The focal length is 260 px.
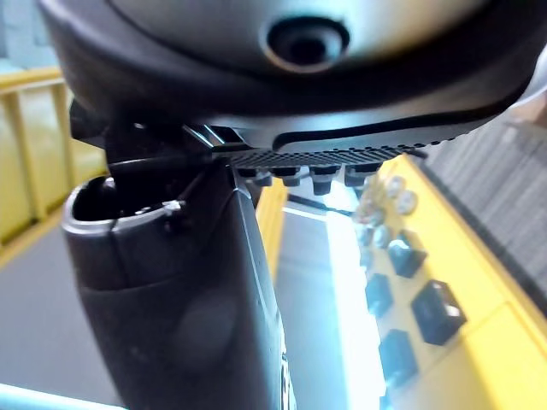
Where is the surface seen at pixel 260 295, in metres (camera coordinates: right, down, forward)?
(-0.005, 0.025, 0.075)

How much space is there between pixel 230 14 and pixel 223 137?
26 millimetres

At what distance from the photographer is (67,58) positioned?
0.05 m

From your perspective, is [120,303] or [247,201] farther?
[247,201]

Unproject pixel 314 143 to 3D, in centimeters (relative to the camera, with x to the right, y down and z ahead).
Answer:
(0.9, -1.6, 6.4)

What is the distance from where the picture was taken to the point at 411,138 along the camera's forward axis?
0.205ft

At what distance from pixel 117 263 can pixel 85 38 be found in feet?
0.13

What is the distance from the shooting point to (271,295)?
0.09 meters

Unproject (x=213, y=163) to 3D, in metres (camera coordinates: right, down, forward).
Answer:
(-0.016, -0.011, 0.063)

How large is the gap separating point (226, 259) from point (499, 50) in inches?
2.72

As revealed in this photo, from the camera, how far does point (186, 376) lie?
0.06 metres

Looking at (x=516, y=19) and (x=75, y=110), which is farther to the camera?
(x=75, y=110)

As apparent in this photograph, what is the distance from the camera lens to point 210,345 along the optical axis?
61 millimetres

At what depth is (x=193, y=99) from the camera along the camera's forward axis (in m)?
0.05

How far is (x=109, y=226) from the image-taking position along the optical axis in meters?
0.05

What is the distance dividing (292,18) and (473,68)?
0.04 metres

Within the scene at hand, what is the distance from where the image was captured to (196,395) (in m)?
0.06

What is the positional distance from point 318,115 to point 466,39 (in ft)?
0.10

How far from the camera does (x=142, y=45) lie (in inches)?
1.78
